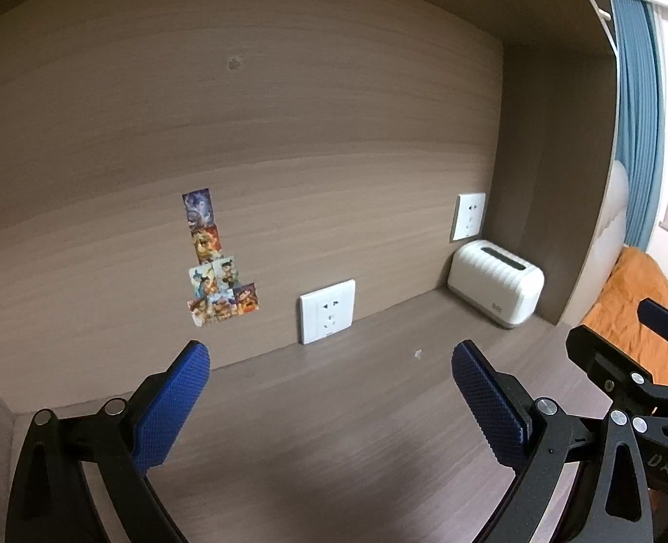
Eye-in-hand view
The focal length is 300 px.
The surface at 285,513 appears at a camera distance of 0.216 meters.
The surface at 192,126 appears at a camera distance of 0.230 meters.
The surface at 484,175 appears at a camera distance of 0.482 meters.
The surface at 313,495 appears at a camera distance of 0.236 meters.
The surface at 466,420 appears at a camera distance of 0.308 meters.
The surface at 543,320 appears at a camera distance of 0.463 meters.
